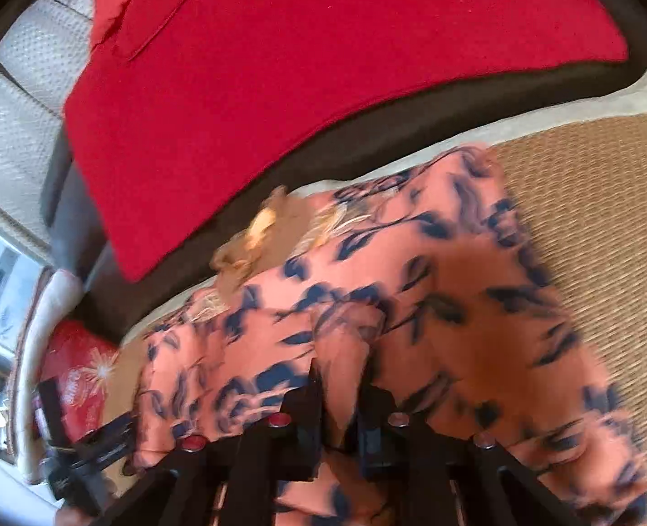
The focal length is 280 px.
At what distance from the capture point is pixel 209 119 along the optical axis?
0.865ft

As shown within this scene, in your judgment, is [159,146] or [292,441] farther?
[159,146]

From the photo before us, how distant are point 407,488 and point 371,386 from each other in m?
0.04

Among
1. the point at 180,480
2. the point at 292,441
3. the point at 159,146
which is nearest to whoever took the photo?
the point at 180,480

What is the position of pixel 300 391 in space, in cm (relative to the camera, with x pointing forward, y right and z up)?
(9.6, -0.9, -4.8)

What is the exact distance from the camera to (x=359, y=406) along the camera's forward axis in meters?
0.08

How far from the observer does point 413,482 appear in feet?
0.15

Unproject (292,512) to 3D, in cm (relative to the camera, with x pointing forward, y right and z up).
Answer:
(7.1, -1.3, -9.0)

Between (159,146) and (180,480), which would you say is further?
(159,146)

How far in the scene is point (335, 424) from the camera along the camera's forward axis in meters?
0.09

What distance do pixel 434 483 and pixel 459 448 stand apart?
0.02m

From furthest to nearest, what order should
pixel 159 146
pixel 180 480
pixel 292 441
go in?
pixel 159 146 > pixel 292 441 > pixel 180 480

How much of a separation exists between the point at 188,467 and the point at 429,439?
0.218 feet

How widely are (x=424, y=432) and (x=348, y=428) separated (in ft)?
0.09

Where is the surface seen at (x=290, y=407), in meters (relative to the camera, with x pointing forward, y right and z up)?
(0.086, -0.012, -0.049)

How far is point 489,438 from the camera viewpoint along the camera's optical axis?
57 mm

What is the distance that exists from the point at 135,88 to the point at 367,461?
1.406ft

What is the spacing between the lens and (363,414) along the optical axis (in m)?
0.08

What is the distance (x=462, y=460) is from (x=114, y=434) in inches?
11.85

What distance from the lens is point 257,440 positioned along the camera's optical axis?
6.5cm

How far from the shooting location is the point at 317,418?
7.9 centimetres

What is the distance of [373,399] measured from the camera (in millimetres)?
84
